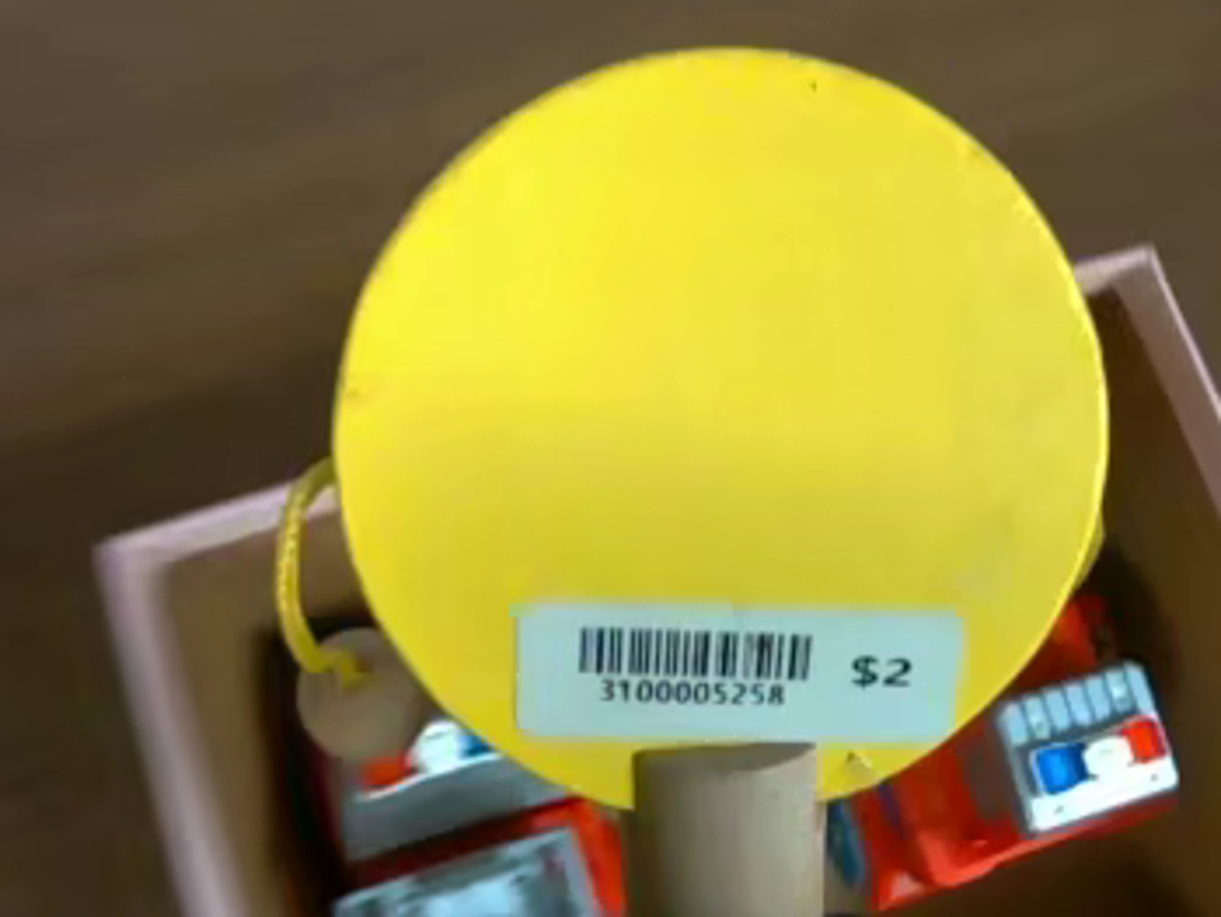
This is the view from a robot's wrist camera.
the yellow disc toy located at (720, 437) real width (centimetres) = 4.9
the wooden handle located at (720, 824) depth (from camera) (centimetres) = 7.6
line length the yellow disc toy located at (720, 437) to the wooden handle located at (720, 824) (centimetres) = 2.6
